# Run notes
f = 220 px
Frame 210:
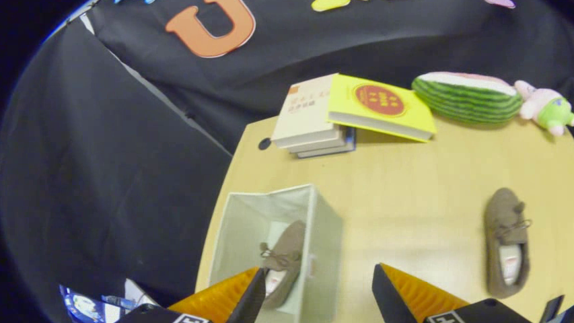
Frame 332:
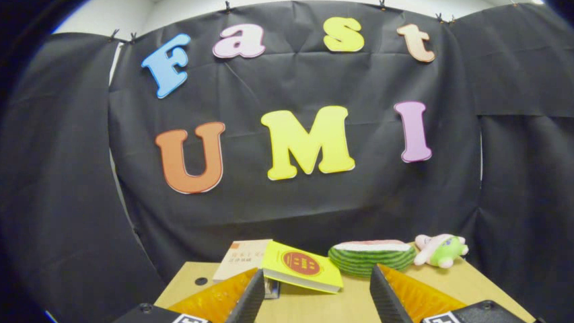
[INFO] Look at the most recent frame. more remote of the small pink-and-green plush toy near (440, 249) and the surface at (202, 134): the surface at (202, 134)
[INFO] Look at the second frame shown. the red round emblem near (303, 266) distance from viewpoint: 593 millimeters
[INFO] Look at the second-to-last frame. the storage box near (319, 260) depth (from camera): 303 millimeters
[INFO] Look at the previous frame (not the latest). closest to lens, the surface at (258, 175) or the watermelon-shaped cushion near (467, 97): the watermelon-shaped cushion near (467, 97)
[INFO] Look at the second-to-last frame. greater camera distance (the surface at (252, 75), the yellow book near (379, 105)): the surface at (252, 75)
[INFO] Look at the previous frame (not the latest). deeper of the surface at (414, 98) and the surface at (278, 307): the surface at (414, 98)
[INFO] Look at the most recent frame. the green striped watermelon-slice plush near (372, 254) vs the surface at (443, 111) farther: the surface at (443, 111)
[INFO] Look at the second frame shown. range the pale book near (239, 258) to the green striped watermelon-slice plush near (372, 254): 434 millimeters
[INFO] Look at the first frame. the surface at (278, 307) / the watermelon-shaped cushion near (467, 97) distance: 689 millimeters
